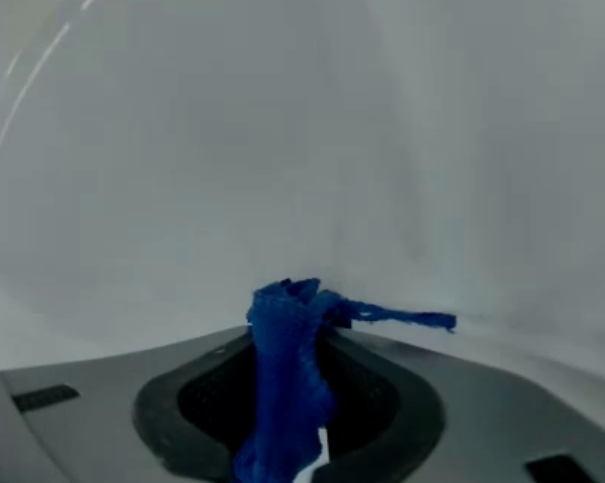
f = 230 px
At what distance from the camera does the spot at pixel (176, 174) appear? Answer in cm. Answer: 16.9 centimeters
Estimate the distance from the camera to the spot at pixel (123, 204). Answer in cm. Answer: 17.3 centimeters
How far is the spot at pixel (427, 344) from me, looking through this camera? Answer in cm. Answer: 14.2 centimeters
Along the viewing direction, how far away is the spot at pixel (246, 302)? Answer in cm. Answer: 16.4 centimeters
What's the z-distance of the spot at pixel (171, 168) from the camera? Answer in cm. Answer: 16.8 centimeters
Depth of the spot at pixel (174, 180) from the viewer? Answer in cm. Answer: 16.9 centimeters
For this image, determine the depth of the spot at pixel (167, 191). Answer in cm. Answer: 17.1 centimeters
